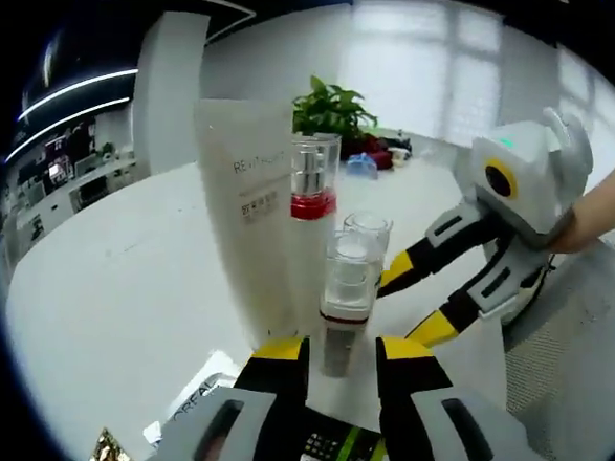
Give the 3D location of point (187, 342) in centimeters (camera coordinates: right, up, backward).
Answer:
(-12.1, -10.4, -17.3)

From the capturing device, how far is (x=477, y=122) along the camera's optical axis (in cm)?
145.4

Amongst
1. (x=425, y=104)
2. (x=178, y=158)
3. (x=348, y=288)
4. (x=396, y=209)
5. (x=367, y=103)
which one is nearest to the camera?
(x=348, y=288)

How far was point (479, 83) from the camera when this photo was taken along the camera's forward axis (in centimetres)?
127.1

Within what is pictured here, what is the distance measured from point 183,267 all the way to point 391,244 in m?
0.32

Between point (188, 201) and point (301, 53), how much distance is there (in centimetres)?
240.8

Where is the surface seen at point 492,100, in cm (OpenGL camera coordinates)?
(168.4, 130.5, -126.7)

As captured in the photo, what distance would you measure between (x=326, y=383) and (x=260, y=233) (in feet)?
0.44

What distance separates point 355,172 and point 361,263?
656mm

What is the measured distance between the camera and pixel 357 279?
0.10m

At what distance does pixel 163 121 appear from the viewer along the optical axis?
6.189 ft

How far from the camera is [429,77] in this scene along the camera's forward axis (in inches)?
59.33

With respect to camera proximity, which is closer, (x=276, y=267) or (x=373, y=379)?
(x=276, y=267)

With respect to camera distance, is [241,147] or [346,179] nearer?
[241,147]

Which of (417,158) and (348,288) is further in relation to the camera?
(417,158)

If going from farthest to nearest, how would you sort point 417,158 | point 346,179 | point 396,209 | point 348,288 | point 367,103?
point 367,103, point 417,158, point 346,179, point 396,209, point 348,288

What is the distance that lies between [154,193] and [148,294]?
485 mm

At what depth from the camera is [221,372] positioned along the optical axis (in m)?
0.15

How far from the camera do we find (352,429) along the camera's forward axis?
0.353ft

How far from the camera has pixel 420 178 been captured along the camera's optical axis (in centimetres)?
77.2

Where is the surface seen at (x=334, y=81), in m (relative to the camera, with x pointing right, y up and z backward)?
(0.229, 1.565, -1.928)

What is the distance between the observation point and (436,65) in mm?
1416

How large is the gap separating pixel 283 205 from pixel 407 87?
226.6 cm
